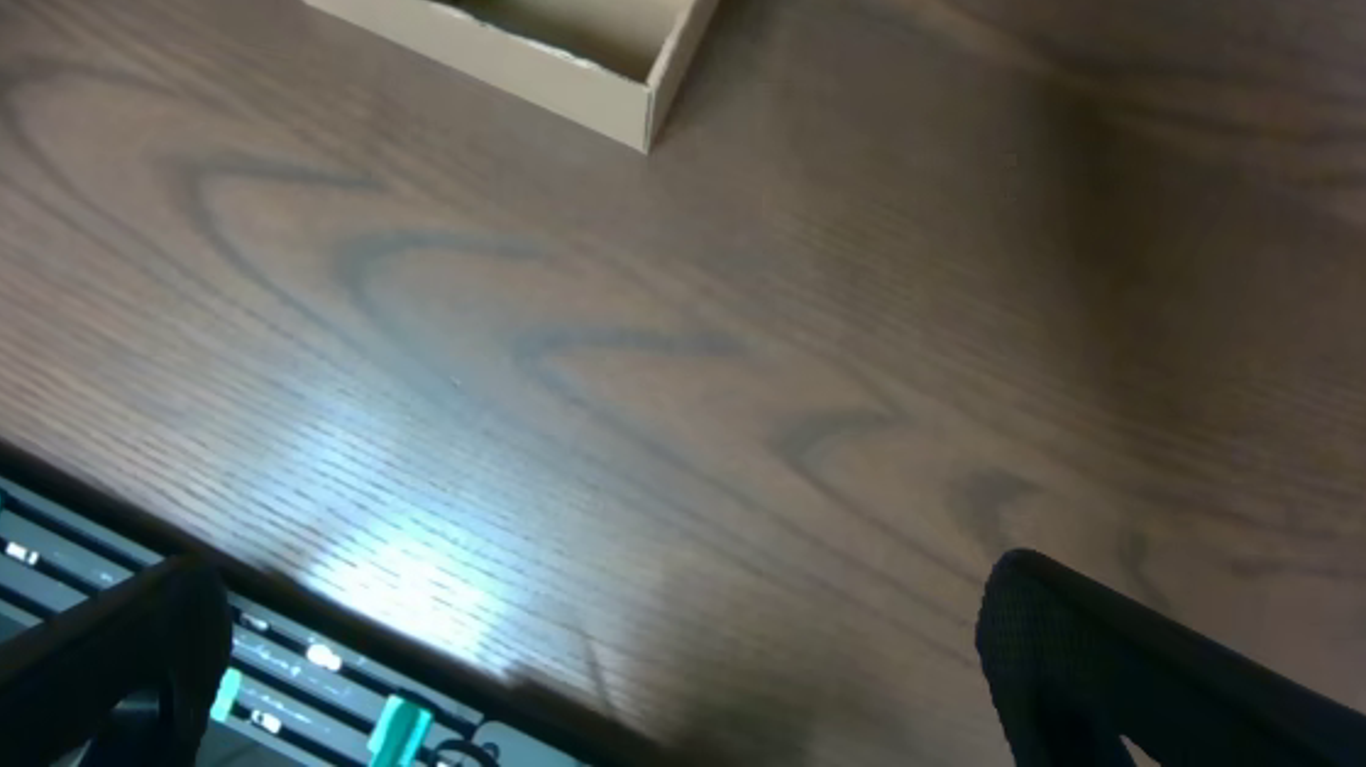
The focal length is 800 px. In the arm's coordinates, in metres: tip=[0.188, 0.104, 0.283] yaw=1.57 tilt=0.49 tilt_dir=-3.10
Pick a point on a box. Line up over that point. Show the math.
Box: pixel (582, 13)
Where the gripper would land: (616, 431)
Offset right in the image ≈ -0.018 m
Offset up in the image ≈ 0.206 m
Image right, in the arm's axes = (cos(yaw), sin(yaw)) = (cos(1.57), sin(1.57)) = (0.001, 1.000)
Image up, in the arm's axes = (-sin(yaw), cos(yaw)) = (-1.000, 0.001)
Move = offset right * image right + offset up * image up = -0.018 * (0.001, 1.000) + 0.206 * (-1.000, 0.001) = (-0.206, -0.018) m
New position = tip + move = (0.188, 0.104) + (-0.206, -0.018) = (-0.018, 0.086) m
Distance to move = sqrt((-0.206)^2 + (-0.018)^2) = 0.207 m
Already lined up (within 0.02 m)? 0.207 >= 0.02, so no
